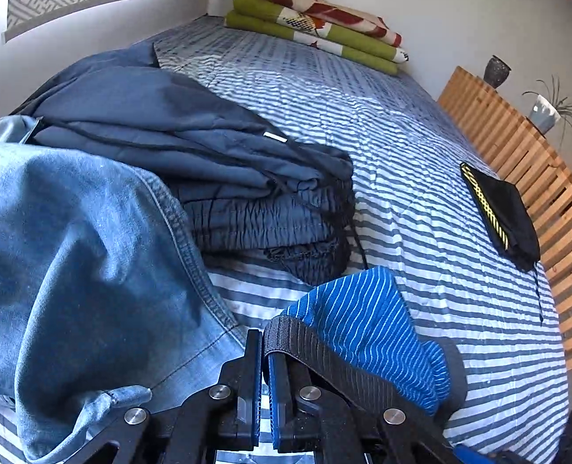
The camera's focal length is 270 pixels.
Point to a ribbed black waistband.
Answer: [306, 350]
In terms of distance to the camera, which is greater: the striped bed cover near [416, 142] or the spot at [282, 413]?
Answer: striped bed cover near [416, 142]
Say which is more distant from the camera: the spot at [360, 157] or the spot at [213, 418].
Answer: spot at [360, 157]
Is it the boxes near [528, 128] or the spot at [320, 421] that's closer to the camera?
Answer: No boxes in this image
